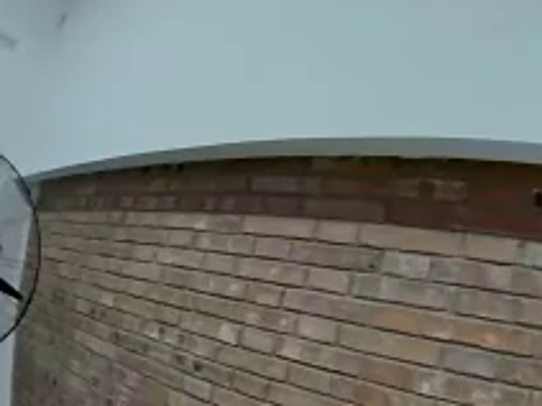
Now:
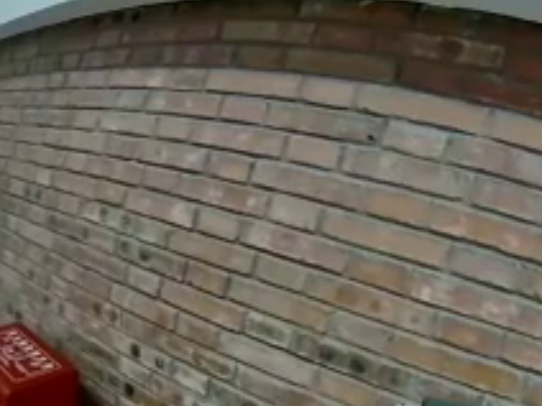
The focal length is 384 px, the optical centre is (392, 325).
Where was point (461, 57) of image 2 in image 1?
[435, 194]
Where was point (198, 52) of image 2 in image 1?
[233, 200]
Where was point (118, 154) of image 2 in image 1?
[173, 283]
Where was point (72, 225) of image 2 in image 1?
[134, 341]
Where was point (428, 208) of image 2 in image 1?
[421, 318]
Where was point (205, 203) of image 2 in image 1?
[246, 323]
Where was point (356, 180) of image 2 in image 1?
[363, 300]
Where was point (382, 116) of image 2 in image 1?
[379, 248]
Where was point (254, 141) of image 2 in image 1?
[282, 274]
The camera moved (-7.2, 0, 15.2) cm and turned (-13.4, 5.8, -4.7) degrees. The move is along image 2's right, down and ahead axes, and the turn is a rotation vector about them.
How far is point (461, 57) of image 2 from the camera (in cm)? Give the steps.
Same point in image 1: (435, 194)
Lens distortion: too large to triangulate
Estimated depth ~ 57.6 cm
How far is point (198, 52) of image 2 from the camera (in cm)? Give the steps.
Same point in image 1: (233, 200)
Lens distortion: too large to triangulate
Estimated depth ~ 69.2 cm
